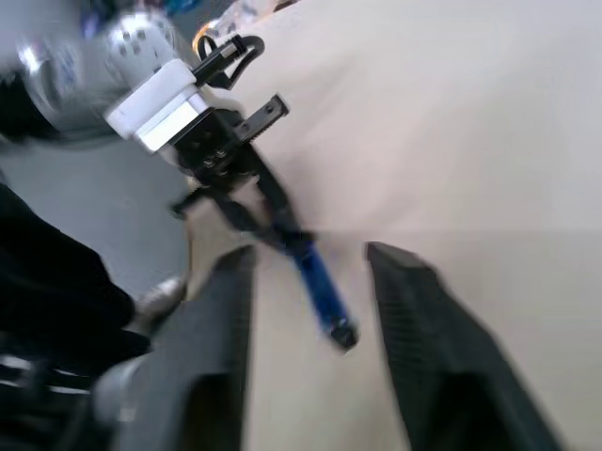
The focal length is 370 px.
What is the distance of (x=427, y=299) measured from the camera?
7.1cm

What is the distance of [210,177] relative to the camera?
8.78 inches

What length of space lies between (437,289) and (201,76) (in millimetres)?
181

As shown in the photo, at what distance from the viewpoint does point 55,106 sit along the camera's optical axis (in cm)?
28.4

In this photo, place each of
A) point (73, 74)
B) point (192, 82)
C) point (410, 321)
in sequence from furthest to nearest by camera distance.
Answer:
point (73, 74) → point (192, 82) → point (410, 321)

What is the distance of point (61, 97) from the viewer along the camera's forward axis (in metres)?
0.279

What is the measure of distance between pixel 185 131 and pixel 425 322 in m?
0.175

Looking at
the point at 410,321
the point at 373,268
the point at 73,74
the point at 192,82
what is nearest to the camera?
the point at 410,321

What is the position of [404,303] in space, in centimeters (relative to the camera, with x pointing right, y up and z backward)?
(2.2, -1.6, -7.3)

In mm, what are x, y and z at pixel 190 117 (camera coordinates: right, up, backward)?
(-58, 59, -202)

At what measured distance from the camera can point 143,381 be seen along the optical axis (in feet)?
0.203

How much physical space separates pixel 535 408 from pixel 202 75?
20.5 cm

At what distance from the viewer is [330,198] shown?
260mm

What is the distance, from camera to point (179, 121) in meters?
0.201

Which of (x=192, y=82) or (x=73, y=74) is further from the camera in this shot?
(x=73, y=74)

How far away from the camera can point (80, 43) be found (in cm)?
26.9

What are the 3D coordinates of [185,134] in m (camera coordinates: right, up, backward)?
(-0.061, 0.050, -0.204)

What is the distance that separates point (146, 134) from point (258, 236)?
89 mm

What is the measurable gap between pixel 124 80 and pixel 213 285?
0.226 m

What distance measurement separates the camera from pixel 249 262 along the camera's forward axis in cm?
9.1

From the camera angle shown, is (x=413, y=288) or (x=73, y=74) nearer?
(x=413, y=288)

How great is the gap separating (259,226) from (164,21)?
5.56 inches

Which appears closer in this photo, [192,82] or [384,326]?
[384,326]
